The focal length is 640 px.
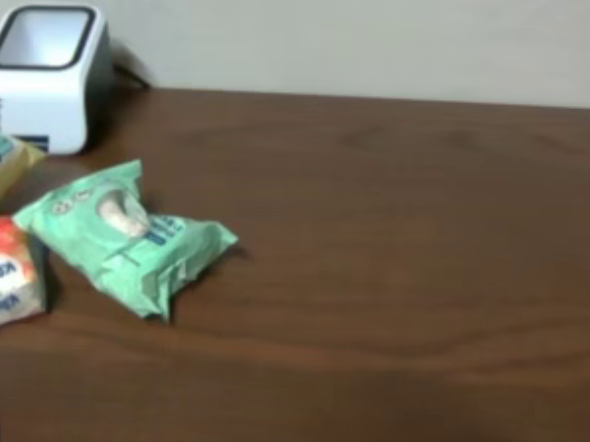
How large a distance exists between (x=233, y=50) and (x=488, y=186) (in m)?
0.27

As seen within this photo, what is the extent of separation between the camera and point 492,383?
0.31m

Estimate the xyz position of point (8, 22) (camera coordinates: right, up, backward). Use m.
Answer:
(-0.232, 0.161, -0.517)

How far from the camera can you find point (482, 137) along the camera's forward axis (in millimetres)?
537

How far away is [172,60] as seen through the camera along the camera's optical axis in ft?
1.98

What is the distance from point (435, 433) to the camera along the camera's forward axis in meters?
0.29

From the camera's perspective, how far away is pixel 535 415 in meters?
0.30

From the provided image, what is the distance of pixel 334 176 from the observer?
0.48 meters

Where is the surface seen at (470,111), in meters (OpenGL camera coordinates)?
(0.161, 0.101, -0.579)

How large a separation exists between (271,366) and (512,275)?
159mm

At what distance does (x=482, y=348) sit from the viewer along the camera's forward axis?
33.2cm

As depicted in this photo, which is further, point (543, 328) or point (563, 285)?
point (563, 285)

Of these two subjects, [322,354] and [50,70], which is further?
[50,70]

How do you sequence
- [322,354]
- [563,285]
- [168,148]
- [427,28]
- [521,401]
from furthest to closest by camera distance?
[427,28], [168,148], [563,285], [322,354], [521,401]

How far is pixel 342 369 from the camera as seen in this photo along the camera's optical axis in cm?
32.1

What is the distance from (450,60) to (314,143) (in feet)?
0.52

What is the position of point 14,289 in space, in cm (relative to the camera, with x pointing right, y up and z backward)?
(-14.2, -3.4, -33.1)

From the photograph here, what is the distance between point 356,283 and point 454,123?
244mm

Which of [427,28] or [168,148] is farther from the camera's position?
[427,28]

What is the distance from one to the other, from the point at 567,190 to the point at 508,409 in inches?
8.70

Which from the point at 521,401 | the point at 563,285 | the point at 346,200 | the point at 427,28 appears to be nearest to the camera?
the point at 521,401

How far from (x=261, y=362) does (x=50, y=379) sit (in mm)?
102

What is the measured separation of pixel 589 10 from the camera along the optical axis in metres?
0.54
